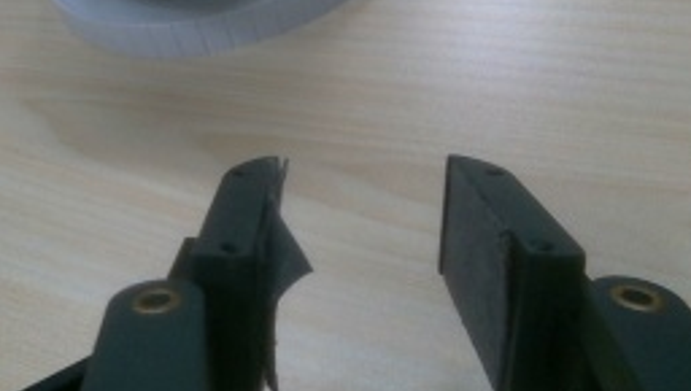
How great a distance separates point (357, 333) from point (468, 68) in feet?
0.322

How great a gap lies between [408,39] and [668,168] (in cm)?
9.3

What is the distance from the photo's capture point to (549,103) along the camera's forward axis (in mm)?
180

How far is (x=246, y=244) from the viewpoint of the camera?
76 millimetres

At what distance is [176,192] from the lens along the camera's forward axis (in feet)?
0.590

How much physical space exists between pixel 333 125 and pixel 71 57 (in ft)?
0.407

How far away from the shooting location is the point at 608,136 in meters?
0.169

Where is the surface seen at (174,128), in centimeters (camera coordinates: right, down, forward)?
(-5.9, -2.3, 19.8)

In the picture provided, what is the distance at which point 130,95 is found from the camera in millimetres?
213

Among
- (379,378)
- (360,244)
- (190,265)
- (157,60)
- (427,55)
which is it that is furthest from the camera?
(157,60)

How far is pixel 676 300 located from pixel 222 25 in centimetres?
18.2

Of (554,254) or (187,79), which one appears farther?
(187,79)

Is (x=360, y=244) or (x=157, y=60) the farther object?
(x=157, y=60)

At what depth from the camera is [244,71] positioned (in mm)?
212

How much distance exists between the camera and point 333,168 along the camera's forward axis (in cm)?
17.7

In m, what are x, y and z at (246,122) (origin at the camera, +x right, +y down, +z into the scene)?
(-0.033, -0.025, 0.195)

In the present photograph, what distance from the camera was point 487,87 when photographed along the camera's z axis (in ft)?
0.617

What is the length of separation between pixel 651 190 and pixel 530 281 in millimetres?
100

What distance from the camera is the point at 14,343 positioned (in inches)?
6.10

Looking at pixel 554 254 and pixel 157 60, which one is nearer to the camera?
pixel 554 254

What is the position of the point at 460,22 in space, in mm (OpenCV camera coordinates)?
(41, -62, 209)

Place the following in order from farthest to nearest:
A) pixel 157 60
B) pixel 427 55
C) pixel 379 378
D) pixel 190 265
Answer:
pixel 157 60, pixel 427 55, pixel 379 378, pixel 190 265

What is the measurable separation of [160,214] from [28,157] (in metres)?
0.065
